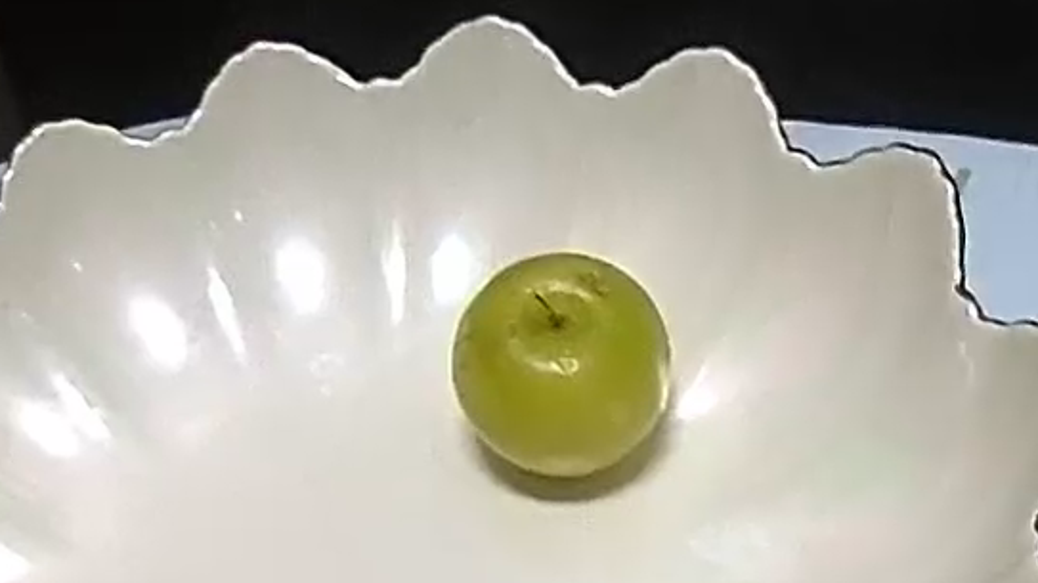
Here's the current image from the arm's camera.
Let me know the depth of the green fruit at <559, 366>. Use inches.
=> 9.5 in.
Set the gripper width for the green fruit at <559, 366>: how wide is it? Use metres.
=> 0.046 m.
